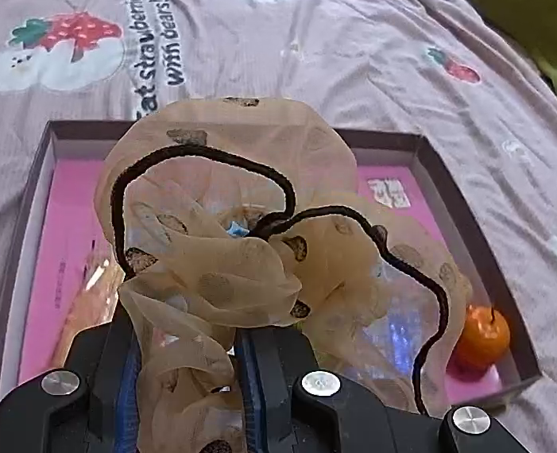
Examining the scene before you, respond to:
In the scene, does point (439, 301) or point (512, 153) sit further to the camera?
point (512, 153)

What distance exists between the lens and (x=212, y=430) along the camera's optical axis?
9.1 centimetres

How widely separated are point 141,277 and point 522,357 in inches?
10.34

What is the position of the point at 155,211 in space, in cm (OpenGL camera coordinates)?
(-2.5, 0.3, -9.6)

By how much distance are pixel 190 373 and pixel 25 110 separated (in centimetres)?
34.1

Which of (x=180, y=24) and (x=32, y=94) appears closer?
(x=32, y=94)

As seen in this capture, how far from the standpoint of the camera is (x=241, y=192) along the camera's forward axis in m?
0.101

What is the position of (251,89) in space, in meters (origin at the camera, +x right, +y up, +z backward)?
(-0.023, 0.125, -0.437)

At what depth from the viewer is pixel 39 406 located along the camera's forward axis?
68mm

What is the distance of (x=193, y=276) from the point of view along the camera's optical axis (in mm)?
97

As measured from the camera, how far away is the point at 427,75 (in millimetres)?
515

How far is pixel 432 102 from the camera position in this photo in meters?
0.481

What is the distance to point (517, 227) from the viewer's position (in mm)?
381

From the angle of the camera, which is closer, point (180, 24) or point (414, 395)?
point (414, 395)

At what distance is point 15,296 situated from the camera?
23.5cm

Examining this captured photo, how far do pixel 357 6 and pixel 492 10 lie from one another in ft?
0.806

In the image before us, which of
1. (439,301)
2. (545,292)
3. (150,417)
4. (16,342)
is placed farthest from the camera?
(545,292)

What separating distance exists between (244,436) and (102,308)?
167 mm

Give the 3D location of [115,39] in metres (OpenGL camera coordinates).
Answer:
(-0.160, 0.186, -0.445)

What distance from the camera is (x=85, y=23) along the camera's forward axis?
0.456 metres

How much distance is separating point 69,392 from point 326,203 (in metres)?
0.063

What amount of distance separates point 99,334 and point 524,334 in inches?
10.56

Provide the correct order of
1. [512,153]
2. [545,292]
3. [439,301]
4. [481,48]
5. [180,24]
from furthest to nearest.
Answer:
[481,48]
[180,24]
[512,153]
[545,292]
[439,301]
